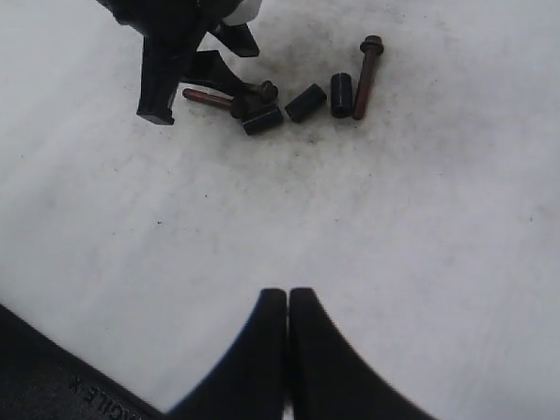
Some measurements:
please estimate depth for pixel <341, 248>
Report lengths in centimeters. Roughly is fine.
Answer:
Around 35 cm.
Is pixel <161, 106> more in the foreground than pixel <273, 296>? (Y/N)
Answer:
N.
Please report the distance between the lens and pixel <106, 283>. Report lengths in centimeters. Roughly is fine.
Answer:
Around 40 cm.
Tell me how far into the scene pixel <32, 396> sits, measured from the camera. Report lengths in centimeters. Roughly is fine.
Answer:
Around 37 cm.
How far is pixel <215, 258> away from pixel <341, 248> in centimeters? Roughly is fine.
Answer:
Around 10 cm.
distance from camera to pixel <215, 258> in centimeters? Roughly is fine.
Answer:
Around 38 cm.
